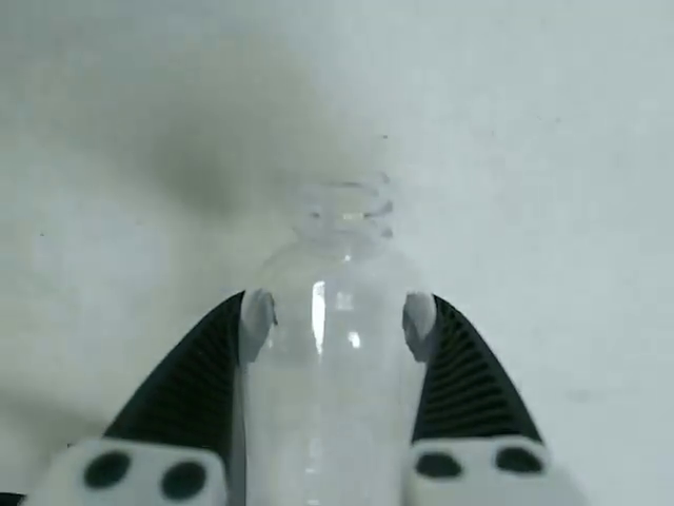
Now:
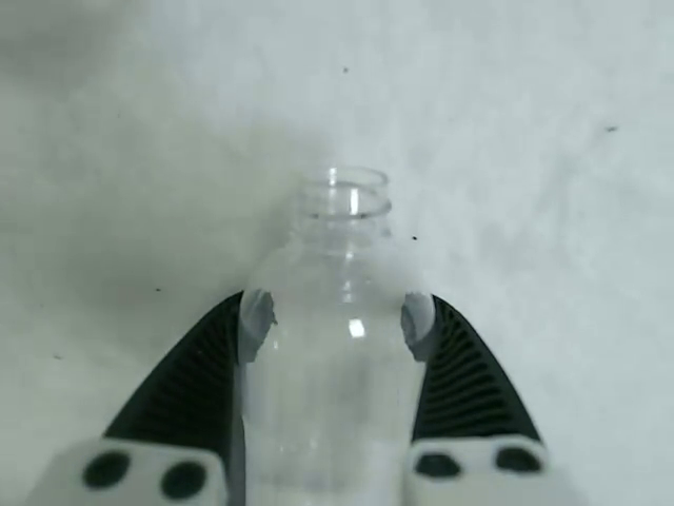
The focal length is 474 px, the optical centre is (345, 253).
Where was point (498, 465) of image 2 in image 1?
on the gripper
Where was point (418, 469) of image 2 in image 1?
on the gripper
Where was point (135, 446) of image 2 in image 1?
on the gripper
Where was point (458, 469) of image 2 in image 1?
on the gripper
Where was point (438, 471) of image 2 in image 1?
on the gripper
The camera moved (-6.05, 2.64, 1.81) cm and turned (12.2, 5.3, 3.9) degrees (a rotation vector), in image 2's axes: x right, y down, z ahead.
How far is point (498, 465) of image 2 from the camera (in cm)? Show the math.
In image 1: it moves with the camera, so can't triangulate
Estimated depth ≈ 7.6 cm
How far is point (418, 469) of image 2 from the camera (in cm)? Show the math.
In image 1: it moves with the camera, so can't triangulate
Estimated depth ≈ 7.5 cm
